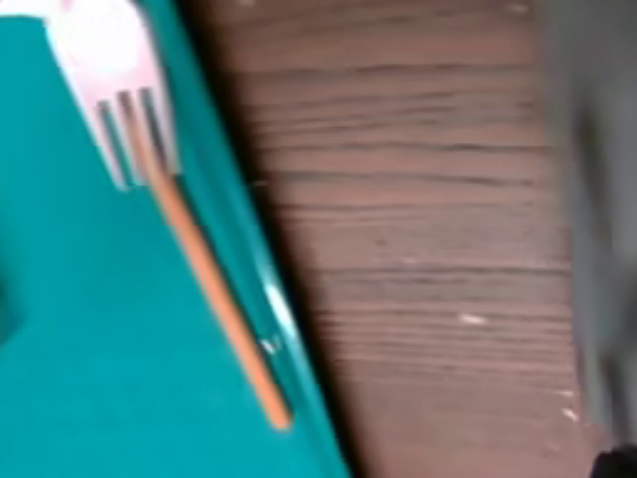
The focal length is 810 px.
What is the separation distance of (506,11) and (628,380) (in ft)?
0.28

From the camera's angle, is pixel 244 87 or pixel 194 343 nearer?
pixel 244 87

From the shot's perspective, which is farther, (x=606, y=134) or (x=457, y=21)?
(x=457, y=21)

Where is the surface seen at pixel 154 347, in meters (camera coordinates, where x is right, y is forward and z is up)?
(-0.056, 0.270, -0.037)

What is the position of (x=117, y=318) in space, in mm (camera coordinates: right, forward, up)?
(-67, 264, -26)

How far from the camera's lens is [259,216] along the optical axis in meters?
0.23

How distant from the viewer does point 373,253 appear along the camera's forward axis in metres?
0.23

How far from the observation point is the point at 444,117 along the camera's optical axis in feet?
0.68

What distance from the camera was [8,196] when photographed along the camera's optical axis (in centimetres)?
24.3

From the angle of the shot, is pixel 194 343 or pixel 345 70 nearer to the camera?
pixel 345 70

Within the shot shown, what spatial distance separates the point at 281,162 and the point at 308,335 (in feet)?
0.21

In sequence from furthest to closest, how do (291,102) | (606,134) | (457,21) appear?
(291,102)
(457,21)
(606,134)

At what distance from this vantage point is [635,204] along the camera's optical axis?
0.449ft

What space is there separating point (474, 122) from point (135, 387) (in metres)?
0.15

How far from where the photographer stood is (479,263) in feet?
0.76

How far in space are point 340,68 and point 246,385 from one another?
11.8 centimetres

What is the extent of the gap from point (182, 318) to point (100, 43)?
99 millimetres

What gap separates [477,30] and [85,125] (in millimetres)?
109

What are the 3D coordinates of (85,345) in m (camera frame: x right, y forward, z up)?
(-0.081, 0.275, -0.037)

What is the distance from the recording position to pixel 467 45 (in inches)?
7.67

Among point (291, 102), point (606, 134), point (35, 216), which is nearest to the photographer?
point (606, 134)

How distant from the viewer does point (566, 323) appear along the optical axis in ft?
0.78

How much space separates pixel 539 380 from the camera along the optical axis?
25.1cm
